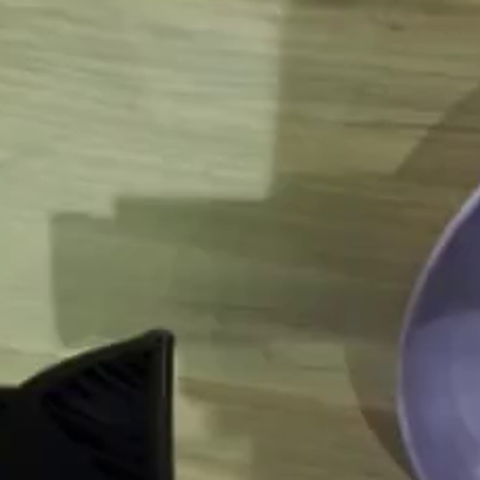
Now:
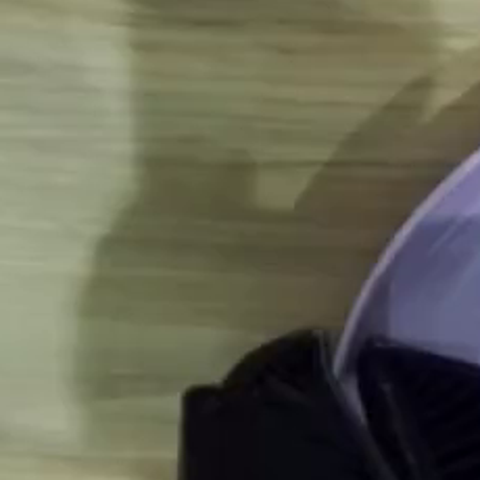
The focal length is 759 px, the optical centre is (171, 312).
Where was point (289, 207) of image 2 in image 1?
[393, 164]
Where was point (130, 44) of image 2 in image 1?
[264, 17]
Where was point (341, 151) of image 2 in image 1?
[437, 116]
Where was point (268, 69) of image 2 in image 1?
[377, 43]
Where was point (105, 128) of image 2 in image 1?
[239, 86]
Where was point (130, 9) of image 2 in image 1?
out of view
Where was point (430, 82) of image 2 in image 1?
out of view
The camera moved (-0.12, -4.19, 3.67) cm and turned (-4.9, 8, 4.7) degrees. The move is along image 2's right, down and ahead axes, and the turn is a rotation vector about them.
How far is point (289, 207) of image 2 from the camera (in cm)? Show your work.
Same point in image 1: (393, 164)
Lens distortion: small
With the camera's turn undone = (393, 164) rotated by (4.9, -8, -4.7) degrees = (270, 87)
Shift in y = 87 - 207 = -120 px
Pixels from centre = 87 - 312 = -225 px
Depth = (focal length * move down - pixels from centre * move ahead) / shift = (759 * (-4.19) - (-225) * 3.67) / (-120) = (-3180.21 - (-825.75)) / (-120) = -2354.46 / (-120) = 19.6 cm
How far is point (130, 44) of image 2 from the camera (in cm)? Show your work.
Same point in image 1: (264, 17)
Lens distortion: small
With the camera's turn undone = (264, 17) rotated by (4.9, -8, -4.7) degrees = (131, -61)
Shift in y = -61 - 44 = -105 px
Pixels from centre = -61 - 312 = -373 px
Depth = (focal length * move down - pixels from centre * move ahead) / shift = (759 * (-4.19) - (-373) * 3.67) / (-105) = (-3180.21 - (-1368.91)) / (-105) = -1811.3 / (-105) = 17.3 cm
